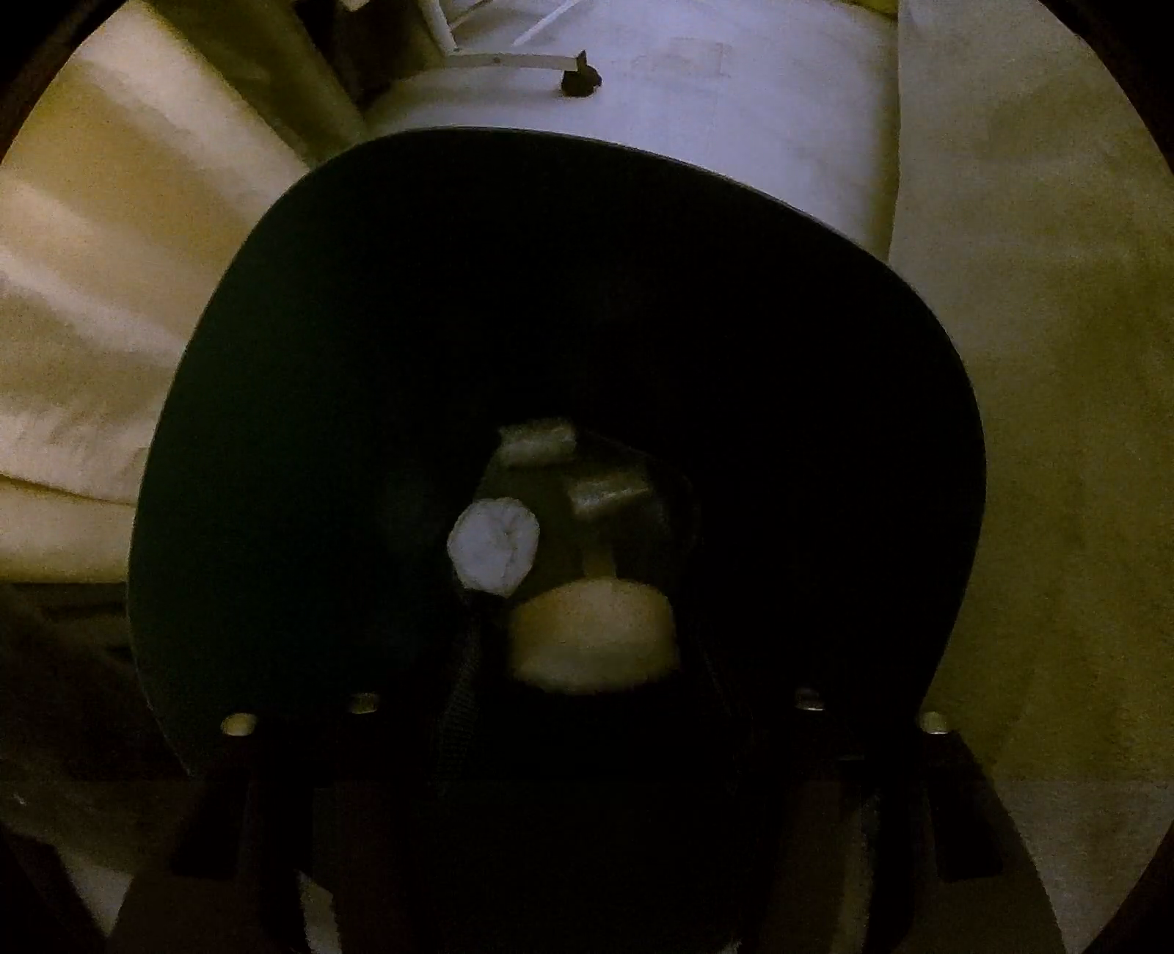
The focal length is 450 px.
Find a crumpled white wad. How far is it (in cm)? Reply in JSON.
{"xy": [494, 547], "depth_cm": 34.3}
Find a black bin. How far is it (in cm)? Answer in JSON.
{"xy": [309, 368], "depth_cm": 14.8}
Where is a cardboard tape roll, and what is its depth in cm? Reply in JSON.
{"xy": [591, 635], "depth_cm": 10.8}
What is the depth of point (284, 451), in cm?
15.4
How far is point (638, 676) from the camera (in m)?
0.105
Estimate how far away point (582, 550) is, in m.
0.334
